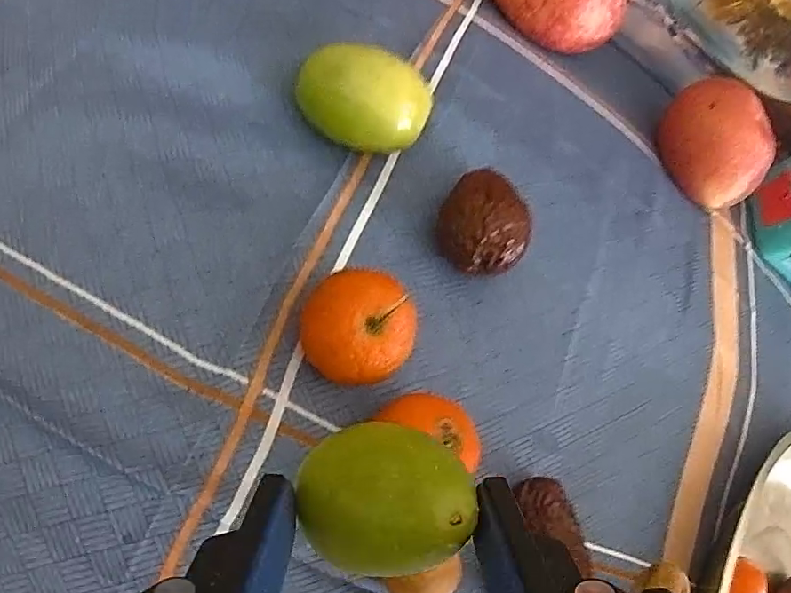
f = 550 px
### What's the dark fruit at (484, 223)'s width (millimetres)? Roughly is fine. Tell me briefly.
I'd say 36 mm.

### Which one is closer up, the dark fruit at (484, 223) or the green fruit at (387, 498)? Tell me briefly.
That would be the green fruit.

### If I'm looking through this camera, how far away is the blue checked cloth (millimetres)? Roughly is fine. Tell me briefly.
Maybe 142 mm.

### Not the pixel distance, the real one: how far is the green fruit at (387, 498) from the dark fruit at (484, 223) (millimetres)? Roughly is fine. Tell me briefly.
I'd say 114 mm.

